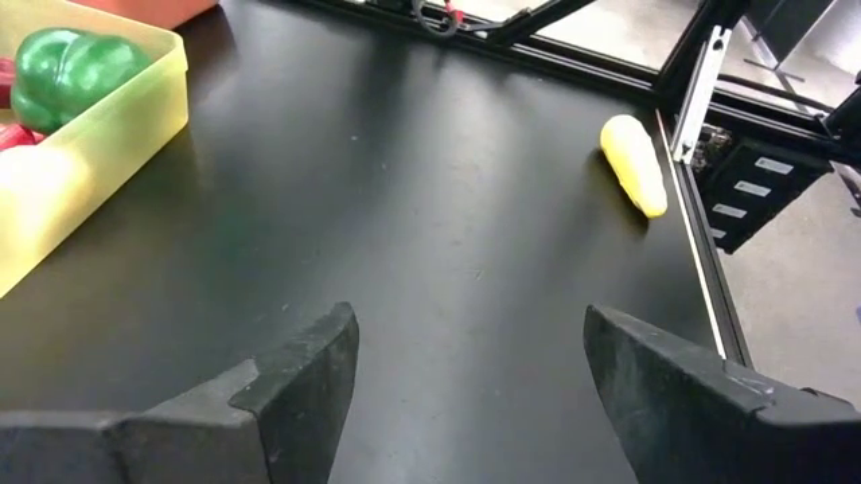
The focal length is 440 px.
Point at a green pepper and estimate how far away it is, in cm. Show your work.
Position in the image: (76, 65)
Opposite edges: (42, 29), (93, 103)
Span in the image = sqrt((93 - 42)**2 + (103 - 29)**2) = 90 px
True span ~ 5.9 cm
Depth = focal length * true span / span in the image = 440 * 5.9 / 90 = 28.8 cm
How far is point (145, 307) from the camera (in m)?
0.26
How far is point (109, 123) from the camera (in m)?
0.28
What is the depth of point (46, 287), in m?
0.25
